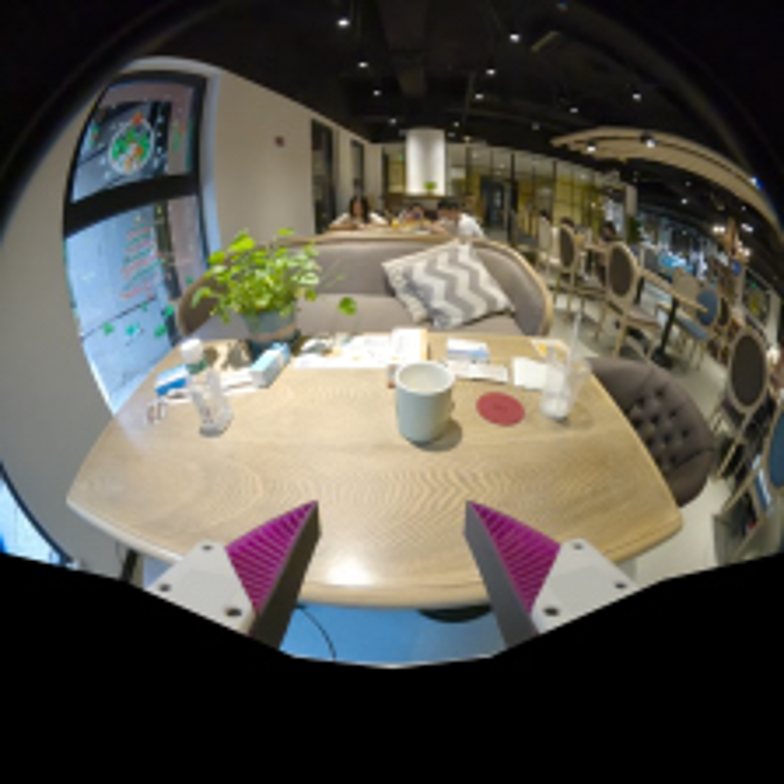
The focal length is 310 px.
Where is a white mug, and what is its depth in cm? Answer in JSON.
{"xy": [421, 400], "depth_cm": 41.7}
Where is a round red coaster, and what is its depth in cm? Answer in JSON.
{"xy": [502, 411], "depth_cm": 52.2}
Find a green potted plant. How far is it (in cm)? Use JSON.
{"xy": [253, 281], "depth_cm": 58.5}
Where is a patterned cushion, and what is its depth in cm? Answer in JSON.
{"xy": [446, 285], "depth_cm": 130.3}
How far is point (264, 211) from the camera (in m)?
2.046
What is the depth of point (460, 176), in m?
4.863
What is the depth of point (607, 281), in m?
2.005
